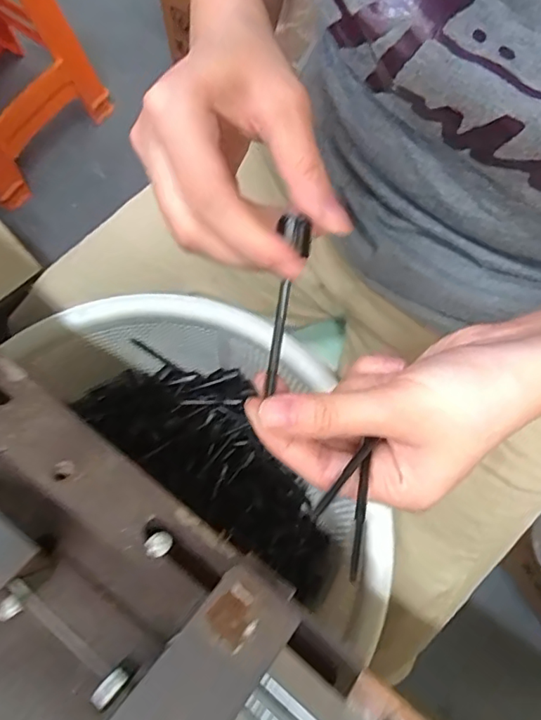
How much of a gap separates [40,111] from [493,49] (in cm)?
105.9

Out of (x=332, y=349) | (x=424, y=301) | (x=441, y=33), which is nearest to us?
(x=441, y=33)

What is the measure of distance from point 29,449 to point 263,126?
6.13 inches

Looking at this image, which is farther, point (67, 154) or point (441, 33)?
point (67, 154)

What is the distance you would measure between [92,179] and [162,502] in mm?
1066

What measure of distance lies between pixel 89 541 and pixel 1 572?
4.0 cm

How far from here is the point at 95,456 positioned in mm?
200

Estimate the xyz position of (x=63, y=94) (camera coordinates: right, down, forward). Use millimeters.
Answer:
(-414, -532, 1062)

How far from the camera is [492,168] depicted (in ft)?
0.784

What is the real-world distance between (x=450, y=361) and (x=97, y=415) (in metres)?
0.373

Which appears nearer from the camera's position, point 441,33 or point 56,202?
point 441,33

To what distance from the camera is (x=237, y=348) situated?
0.463m

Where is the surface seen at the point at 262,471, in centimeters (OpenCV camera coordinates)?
(-0.7, 10.1, 48.1)

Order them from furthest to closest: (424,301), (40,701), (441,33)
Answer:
(424,301) → (441,33) → (40,701)

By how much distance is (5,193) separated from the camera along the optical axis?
1057 mm

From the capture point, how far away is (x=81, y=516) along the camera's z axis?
18.8 cm

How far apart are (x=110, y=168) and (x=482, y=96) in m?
1.044

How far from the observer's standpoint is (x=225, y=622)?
0.380 feet

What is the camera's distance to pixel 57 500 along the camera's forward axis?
0.621ft

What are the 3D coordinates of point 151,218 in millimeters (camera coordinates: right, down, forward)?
(-104, -123, 463)

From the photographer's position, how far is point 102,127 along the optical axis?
1.144 m

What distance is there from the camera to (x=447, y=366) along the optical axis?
213mm

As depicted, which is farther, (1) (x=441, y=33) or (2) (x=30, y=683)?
(1) (x=441, y=33)
